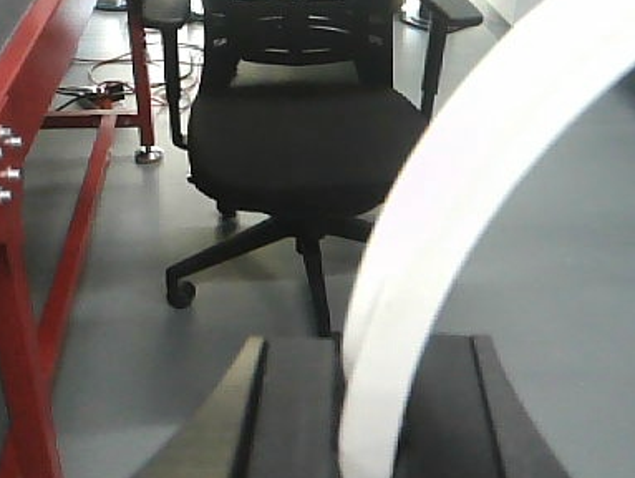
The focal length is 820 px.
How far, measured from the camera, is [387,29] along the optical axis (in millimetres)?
1777

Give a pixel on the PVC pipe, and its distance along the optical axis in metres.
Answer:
[538,78], 0.081 metres

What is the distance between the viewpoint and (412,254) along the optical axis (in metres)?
0.08

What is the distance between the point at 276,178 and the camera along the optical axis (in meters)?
1.46

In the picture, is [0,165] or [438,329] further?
[438,329]

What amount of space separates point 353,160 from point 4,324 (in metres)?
0.74

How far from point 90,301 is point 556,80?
1806mm

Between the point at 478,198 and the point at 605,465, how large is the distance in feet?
4.97

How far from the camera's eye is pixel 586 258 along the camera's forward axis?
6.440ft

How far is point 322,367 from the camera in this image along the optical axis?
99mm

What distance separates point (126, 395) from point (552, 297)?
92.2cm

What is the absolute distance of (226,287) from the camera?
184.4cm

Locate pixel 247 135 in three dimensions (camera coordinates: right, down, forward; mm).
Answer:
(-134, -201, 1585)

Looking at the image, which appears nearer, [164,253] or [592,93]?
[592,93]

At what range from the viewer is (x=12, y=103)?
0.91 metres

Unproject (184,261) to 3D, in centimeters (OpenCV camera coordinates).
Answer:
(-27.8, 4.5, 176.5)

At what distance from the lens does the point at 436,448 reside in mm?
87

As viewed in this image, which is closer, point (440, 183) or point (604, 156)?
point (440, 183)
